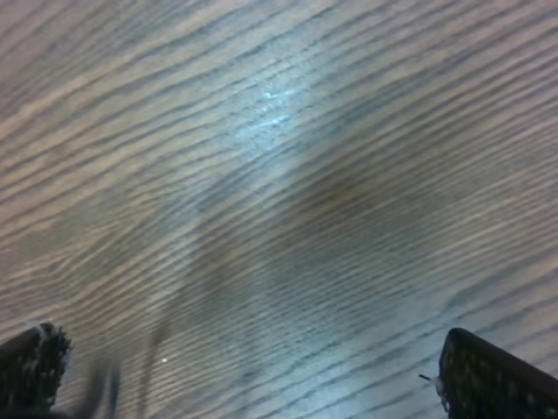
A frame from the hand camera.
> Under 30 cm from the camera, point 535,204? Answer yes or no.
yes
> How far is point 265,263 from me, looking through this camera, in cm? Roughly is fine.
18 cm from the camera.
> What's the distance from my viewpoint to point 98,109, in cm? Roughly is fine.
The depth is 17 cm.
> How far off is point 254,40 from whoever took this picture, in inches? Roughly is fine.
Roughly 6 in from the viewpoint.
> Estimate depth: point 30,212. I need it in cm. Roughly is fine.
18 cm or so.
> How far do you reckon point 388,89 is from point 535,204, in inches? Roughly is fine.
Just about 3 in.
